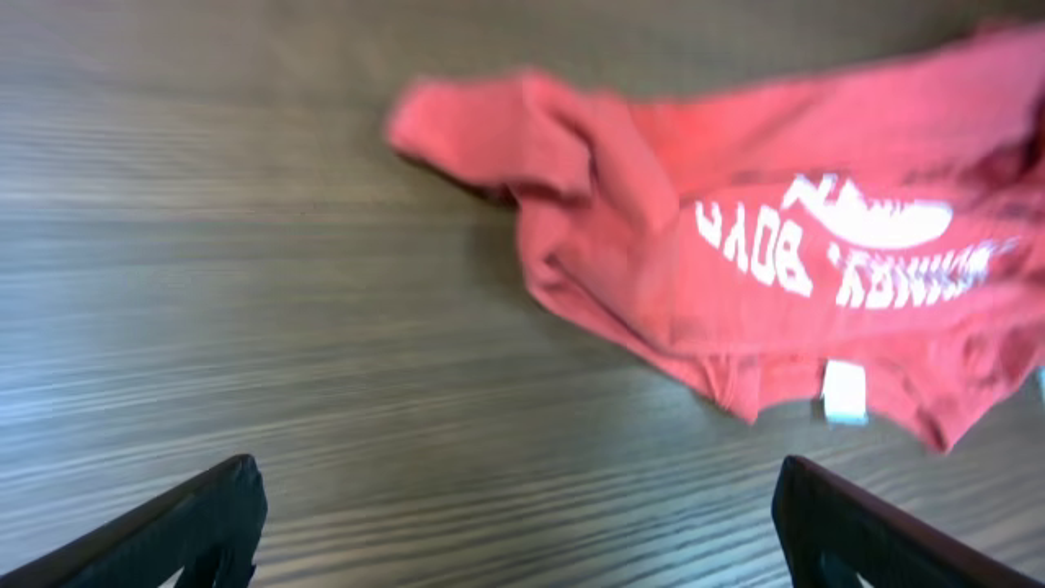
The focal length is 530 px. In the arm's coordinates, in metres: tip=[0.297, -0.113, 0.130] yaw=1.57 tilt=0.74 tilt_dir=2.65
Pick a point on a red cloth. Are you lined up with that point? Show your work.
Red cloth: at (778, 227)
Spot straight below the gripper: (386, 431)
Error right in the image ≈ 0.221 m
Error up in the image ≈ 0.114 m
Image right, in the arm's axes = (cos(yaw), sin(yaw)) = (cos(1.57), sin(1.57)) = (0.001, 1.000)
Image up, in the arm's axes = (-sin(yaw), cos(yaw)) = (-1.000, 0.001)
Move = error right × image right + error up × image up = 0.221 × (0.001, 1.000) + 0.114 × (-1.000, 0.001) = (-0.114, 0.221) m
Target = tip + move = (0.297, -0.113) + (-0.114, 0.221) = (0.183, 0.108) m
Length of the move = √((-0.114)² + 0.221²) = 0.249 m
Lined up (within 0.02 m)? 0.249 ≥ 0.02, so no
